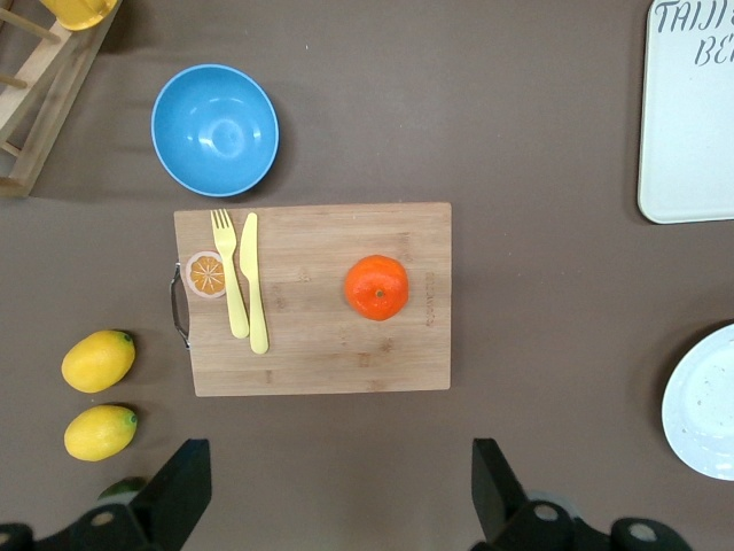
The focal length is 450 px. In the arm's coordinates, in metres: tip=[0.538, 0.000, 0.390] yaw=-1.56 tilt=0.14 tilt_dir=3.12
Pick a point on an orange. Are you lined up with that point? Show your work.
Orange: at (375, 284)
Going straight down, the gripper lands at: (362, 265)
Gap right in the image ≈ 0.014 m
Gap up in the image ≈ -0.018 m
Image right, in the arm's axes = (cos(yaw), sin(yaw)) = (cos(-1.56), sin(-1.56)) = (0.011, -1.000)
Image up, in the arm's axes = (-sin(yaw), cos(yaw)) = (1.000, 0.011)
Move = gap right × image right + gap up × image up = 0.014 × (0.011, -1.000) + (-0.018) × (1.000, 0.011) = (-0.018, -0.014) m
Target = tip + move = (0.538, 0.000) + (-0.018, -0.014) = (0.520, -0.014) m
Length of the move = √((-0.018)² + (-0.014)²) = 0.023 m
Lined up (within 0.02 m)? 0.023 ≥ 0.02, so no
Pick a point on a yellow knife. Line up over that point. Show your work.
Yellow knife: at (248, 243)
Going straight down, the gripper lands at: (362, 265)
Gap right in the image ≈ -0.137 m
Gap up in the image ≈ 0.021 m
Image right, in the arm's axes = (cos(yaw), sin(yaw)) = (cos(-1.56), sin(-1.56)) = (0.011, -1.000)
Image up, in the arm's axes = (-sin(yaw), cos(yaw)) = (1.000, 0.011)
Move = gap right × image right + gap up × image up = -0.137 × (0.011, -1.000) + 0.021 × (1.000, 0.011) = (0.019, 0.137) m
Target = tip + move = (0.538, 0.000) + (0.019, 0.137) = (0.557, 0.137) m
Length of the move = √(0.019² + 0.137²) = 0.138 m
Lined up before moving (within 0.02 m)? 0.138 ≥ 0.02, so no
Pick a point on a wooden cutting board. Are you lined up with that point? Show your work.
Wooden cutting board: at (327, 350)
Going straight down, the gripper lands at: (362, 265)
Gap right in the image ≈ -0.048 m
Gap up in the image ≈ -0.116 m
Image right, in the arm's axes = (cos(yaw), sin(yaw)) = (cos(-1.56), sin(-1.56)) = (0.011, -1.000)
Image up, in the arm's axes = (-sin(yaw), cos(yaw)) = (1.000, 0.011)
Move = gap right × image right + gap up × image up = -0.048 × (0.011, -1.000) + (-0.116) × (1.000, 0.011) = (-0.117, 0.047) m
Target = tip + move = (0.538, 0.000) + (-0.117, 0.047) = (0.421, 0.047) m
Length of the move = √((-0.117)² + 0.047²) = 0.126 m
Lined up (within 0.02 m)? 0.126 ≥ 0.02, so no
